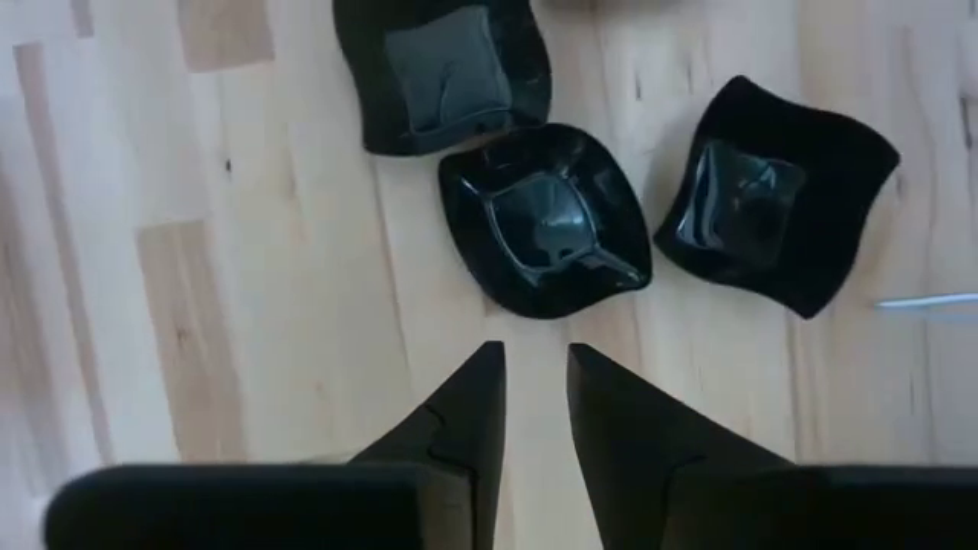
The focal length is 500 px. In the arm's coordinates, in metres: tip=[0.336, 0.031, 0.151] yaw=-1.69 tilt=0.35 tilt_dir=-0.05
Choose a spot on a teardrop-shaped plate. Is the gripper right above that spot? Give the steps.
Teardrop-shaped plate: at (546, 222)
Going straight down, the gripper lands at: (517, 312)
Error right in the image: about 0.013 m
Error up in the image: about 0.044 m
Image right, in the arm's axes = (cos(yaw), sin(yaw)) = (cos(-1.69), sin(-1.69)) = (-0.119, -0.993)
Image up, in the arm's axes = (-sin(yaw), cos(yaw)) = (0.993, -0.119)
Move = error right * image right + error up * image up = 0.013 * (-0.119, -0.993) + 0.044 * (0.993, -0.119) = (0.042, -0.018) m
New position = tip + move = (0.336, 0.031) + (0.042, -0.018) = (0.378, 0.013) m
Distance to move = sqrt(0.042^2 + (-0.018)^2) = 0.046 m
Lined up (within 0.02 m)? 0.046 >= 0.02, so no
